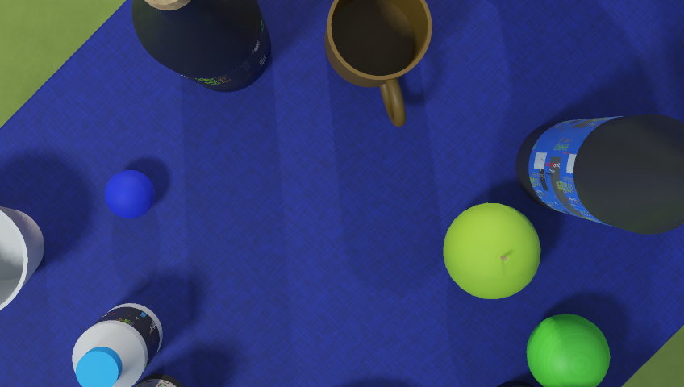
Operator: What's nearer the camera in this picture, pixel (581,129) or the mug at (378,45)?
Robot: Pixel (581,129)
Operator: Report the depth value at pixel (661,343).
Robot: About 71.1cm
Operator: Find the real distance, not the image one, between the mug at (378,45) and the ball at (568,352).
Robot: About 29.3cm
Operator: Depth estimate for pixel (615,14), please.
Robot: About 69.0cm
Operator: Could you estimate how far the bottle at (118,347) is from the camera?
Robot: About 59.7cm
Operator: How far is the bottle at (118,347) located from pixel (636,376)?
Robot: About 110.0cm
